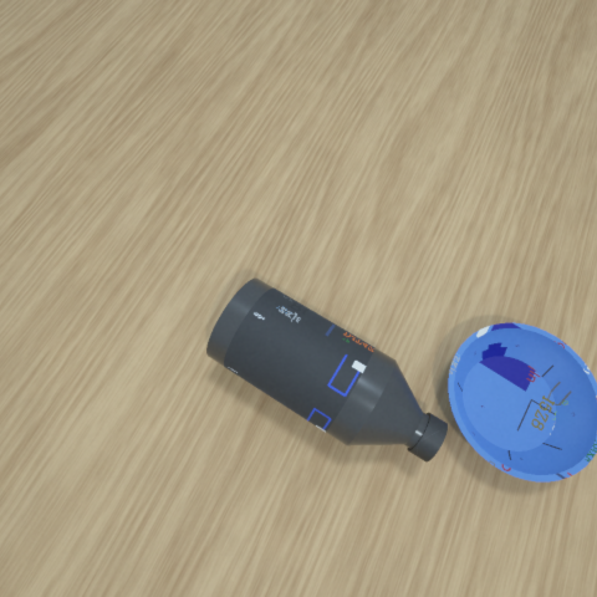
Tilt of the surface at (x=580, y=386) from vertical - 31°
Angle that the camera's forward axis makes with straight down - 22°
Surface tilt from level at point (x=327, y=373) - 12°
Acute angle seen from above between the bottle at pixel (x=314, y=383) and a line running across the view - 32°
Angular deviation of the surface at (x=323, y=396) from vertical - 55°
